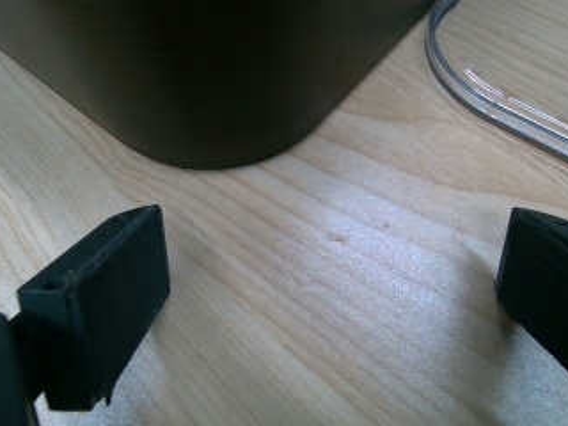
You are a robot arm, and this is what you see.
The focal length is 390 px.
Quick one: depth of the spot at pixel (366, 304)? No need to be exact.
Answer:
Somewhere near 10 cm.
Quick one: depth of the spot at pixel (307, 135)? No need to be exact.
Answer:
Somewhere near 12 cm.
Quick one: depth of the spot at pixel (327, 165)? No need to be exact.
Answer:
Somewhere near 12 cm.
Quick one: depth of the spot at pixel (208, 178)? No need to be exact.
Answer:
Somewhere near 12 cm.
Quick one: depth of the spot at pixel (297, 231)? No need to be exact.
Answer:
Somewhere near 11 cm.
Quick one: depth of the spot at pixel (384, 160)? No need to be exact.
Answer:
Somewhere near 12 cm.
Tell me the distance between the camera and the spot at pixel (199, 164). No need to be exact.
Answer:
Maybe 11 cm.
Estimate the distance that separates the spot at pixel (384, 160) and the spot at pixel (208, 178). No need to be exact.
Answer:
~5 cm
